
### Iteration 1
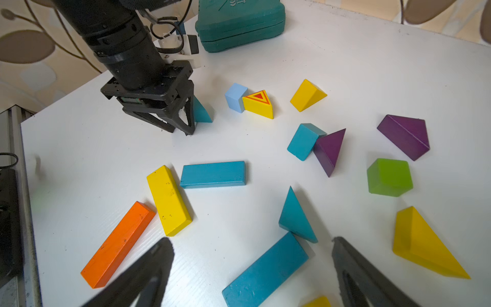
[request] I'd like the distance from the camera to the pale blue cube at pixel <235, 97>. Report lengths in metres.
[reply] approximately 0.284 m

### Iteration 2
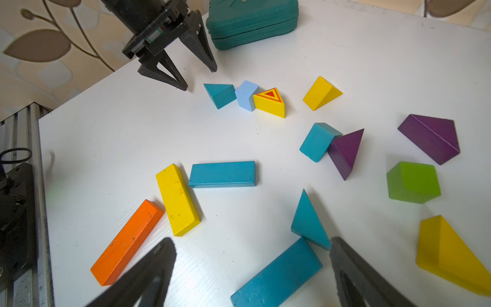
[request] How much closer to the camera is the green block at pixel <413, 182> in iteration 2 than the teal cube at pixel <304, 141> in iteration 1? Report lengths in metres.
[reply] 0.064 m
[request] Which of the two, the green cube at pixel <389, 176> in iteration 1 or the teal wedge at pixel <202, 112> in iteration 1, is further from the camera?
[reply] the teal wedge
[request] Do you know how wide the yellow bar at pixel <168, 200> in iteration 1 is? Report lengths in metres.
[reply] approximately 0.035 m
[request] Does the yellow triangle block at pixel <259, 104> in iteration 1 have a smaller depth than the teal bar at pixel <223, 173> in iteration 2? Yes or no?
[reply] no
